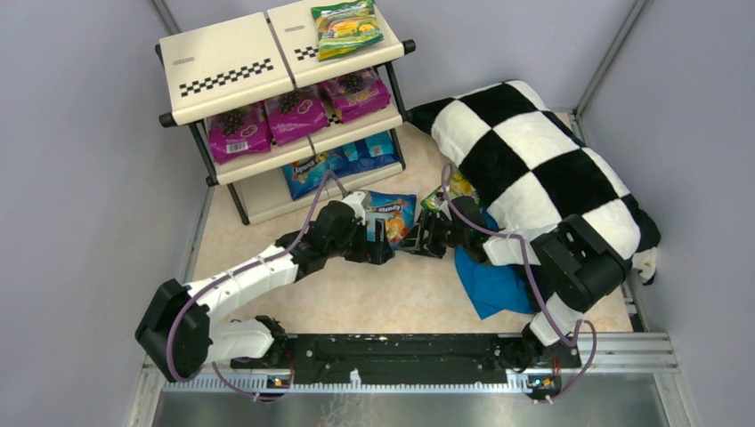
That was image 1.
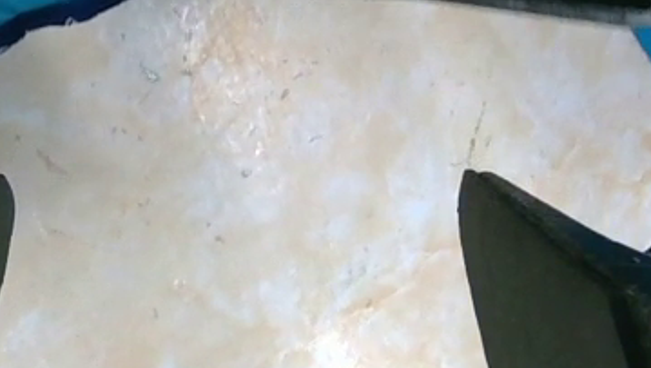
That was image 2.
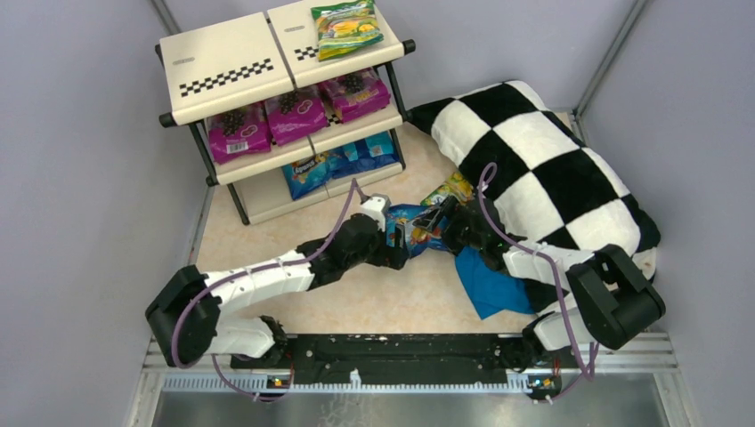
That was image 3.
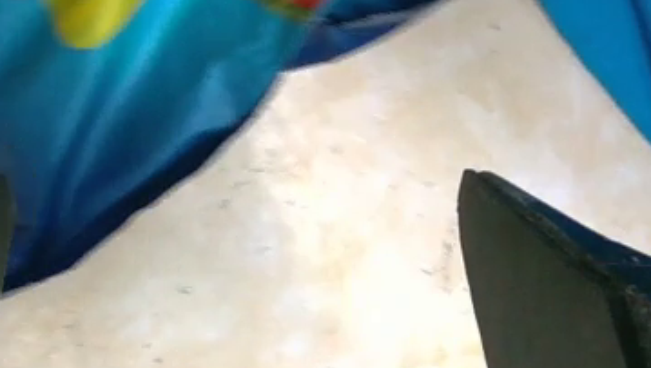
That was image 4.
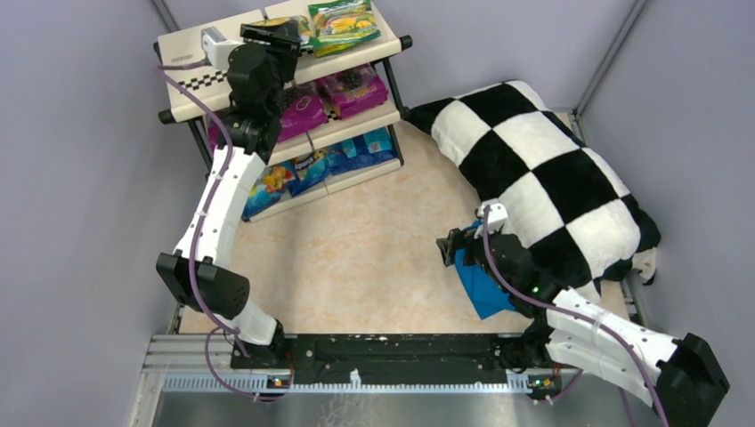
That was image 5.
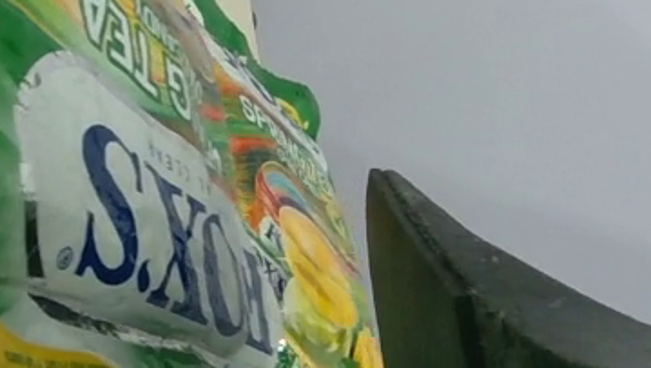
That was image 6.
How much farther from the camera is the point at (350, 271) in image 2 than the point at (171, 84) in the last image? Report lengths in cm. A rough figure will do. 16 centimetres
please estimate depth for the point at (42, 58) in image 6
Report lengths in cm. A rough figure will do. 9 centimetres
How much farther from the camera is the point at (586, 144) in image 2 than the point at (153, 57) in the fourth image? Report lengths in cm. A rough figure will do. 16 centimetres
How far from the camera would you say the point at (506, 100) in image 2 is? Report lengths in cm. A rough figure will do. 31 centimetres
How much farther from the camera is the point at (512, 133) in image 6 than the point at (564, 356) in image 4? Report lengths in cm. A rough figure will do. 46 centimetres
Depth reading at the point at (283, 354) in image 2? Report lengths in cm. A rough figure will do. 28 centimetres
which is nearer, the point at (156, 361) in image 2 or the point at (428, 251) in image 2 the point at (156, 361) in image 2
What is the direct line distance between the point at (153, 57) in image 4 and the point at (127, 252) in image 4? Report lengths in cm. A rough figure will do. 8 centimetres
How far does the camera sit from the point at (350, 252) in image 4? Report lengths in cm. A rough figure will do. 27 centimetres
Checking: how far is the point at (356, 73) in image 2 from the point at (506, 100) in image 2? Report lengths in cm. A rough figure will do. 7 centimetres
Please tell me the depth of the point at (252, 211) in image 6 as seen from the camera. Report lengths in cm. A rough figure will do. 22 centimetres
